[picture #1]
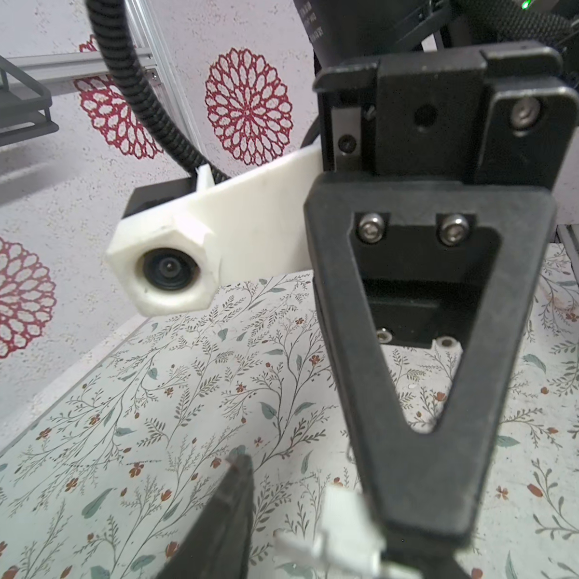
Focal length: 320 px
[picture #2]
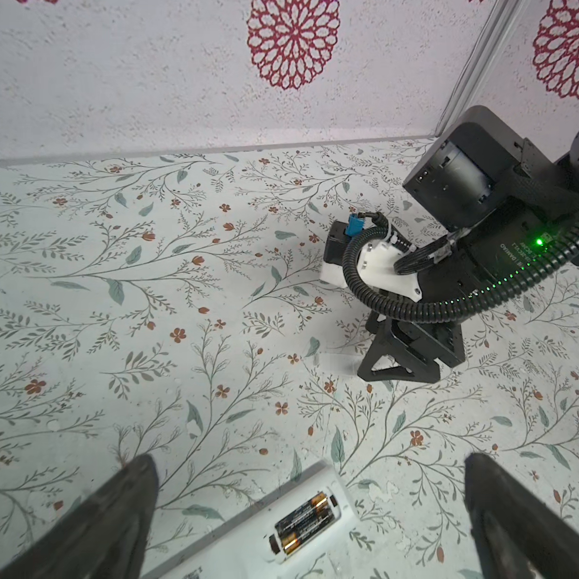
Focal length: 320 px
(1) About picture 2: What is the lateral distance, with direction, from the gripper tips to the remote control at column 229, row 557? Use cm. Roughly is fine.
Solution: left 6 cm
